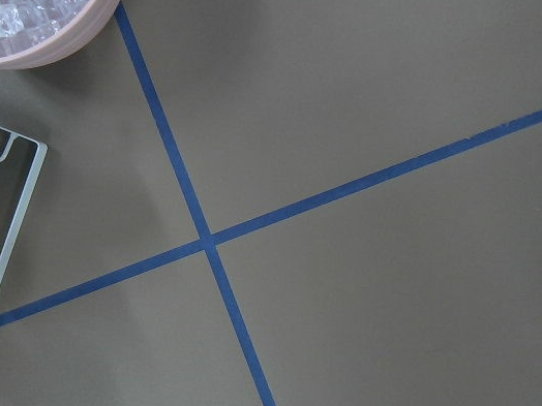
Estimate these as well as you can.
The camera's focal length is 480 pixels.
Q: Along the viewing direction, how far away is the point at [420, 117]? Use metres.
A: The distance between the lens and the point at [420, 117] is 0.402 m.
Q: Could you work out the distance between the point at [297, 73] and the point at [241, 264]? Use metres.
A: The real-world distance between the point at [297, 73] and the point at [241, 264] is approximately 0.166 m.
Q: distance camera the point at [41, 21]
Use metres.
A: In this image, the depth of the point at [41, 21] is roughly 0.348 m.
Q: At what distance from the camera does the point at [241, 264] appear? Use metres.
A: The picture puts the point at [241, 264] at a depth of 0.403 m.
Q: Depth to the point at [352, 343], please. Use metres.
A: The point at [352, 343] appears at a camera distance of 0.402 m.
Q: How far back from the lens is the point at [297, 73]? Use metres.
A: From where the picture was taken, the point at [297, 73] is about 0.403 m away.
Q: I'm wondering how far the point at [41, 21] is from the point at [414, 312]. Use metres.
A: In the real scene, the point at [414, 312] and the point at [41, 21] are separated by 0.365 m, point to point.
